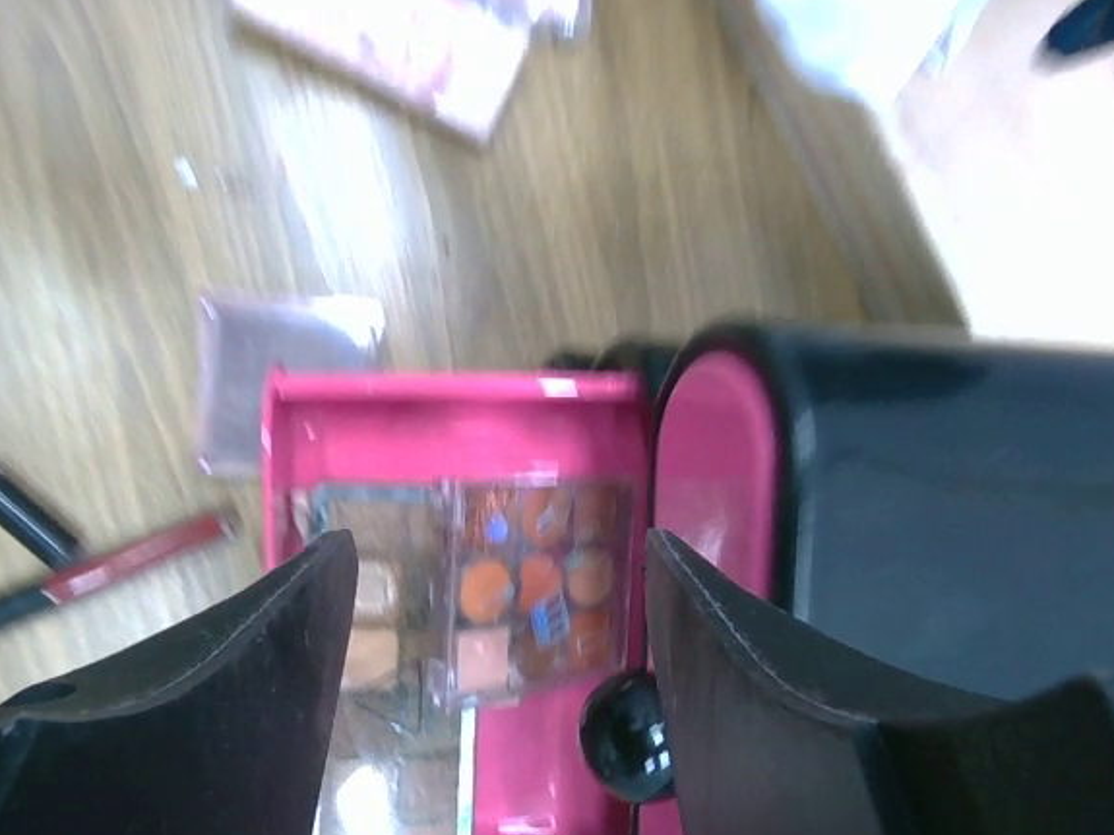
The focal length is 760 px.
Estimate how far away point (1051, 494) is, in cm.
16.9
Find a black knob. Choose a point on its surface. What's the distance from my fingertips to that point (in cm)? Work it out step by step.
Where the fingertips would meet: at (497, 548), depth ≈ 14.9 cm
Black knob: at (624, 739), depth ≈ 17.5 cm
Forward = object depth − fingertip depth = 17.5 − 14.9 = 2.6 cm
Right of the fingertips ≈ 2.8 cm
Down from the fingertips ≈ 4.7 cm
Total distance = √(forward² + right² + down²) = √(2.6² + 2.8² + 4.7²) = 6.1 cm
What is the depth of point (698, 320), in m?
0.346
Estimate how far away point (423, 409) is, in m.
0.230
